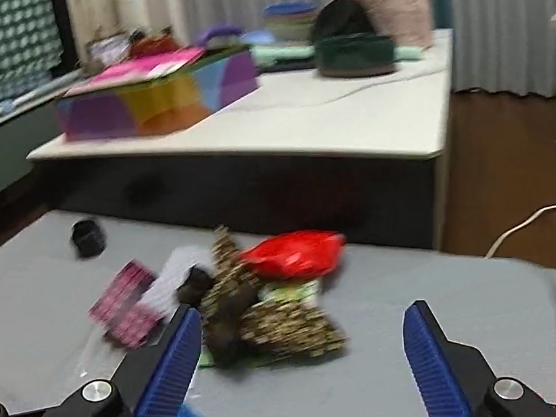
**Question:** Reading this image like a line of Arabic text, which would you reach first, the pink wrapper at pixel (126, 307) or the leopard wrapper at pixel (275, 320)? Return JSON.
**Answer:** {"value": "the leopard wrapper"}

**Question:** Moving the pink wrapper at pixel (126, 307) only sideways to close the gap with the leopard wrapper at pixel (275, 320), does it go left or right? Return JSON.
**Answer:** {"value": "right"}

